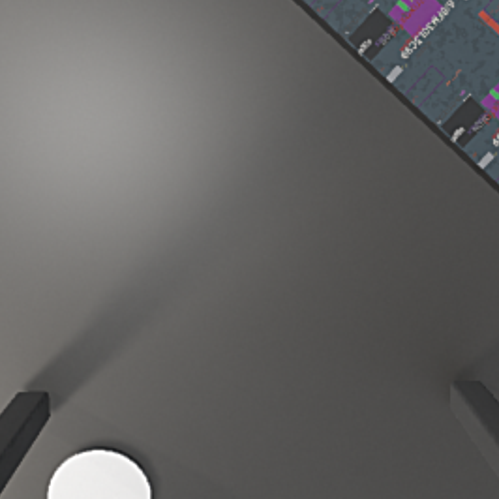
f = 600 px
Q1. How far is the coin displaced vertically from the end effector's aim, in the end effector frame in cm? Round it.
A1. 2 cm down.

Q2. How far left/right must the TCP travel to sit in line with the coin in cm? Round it.
A2. 4 cm left.

